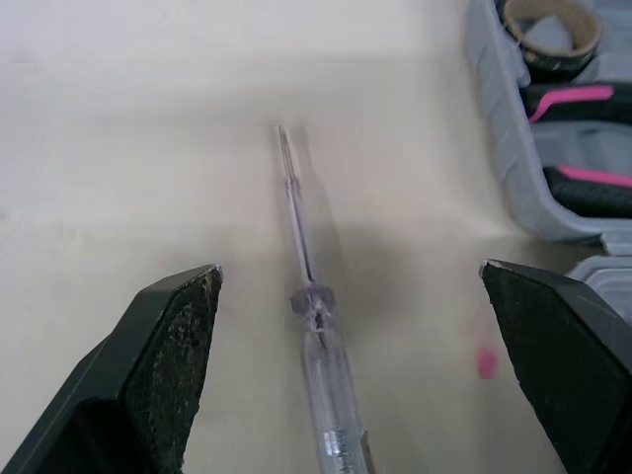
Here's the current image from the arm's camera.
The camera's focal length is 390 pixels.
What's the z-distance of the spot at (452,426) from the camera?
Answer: 110 mm.
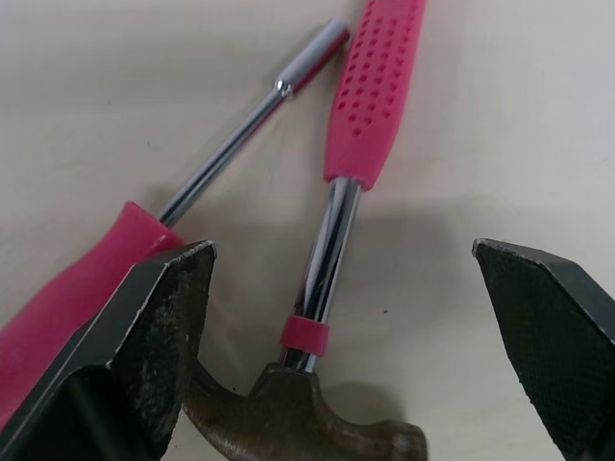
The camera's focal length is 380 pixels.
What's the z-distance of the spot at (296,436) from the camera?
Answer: 86 mm.
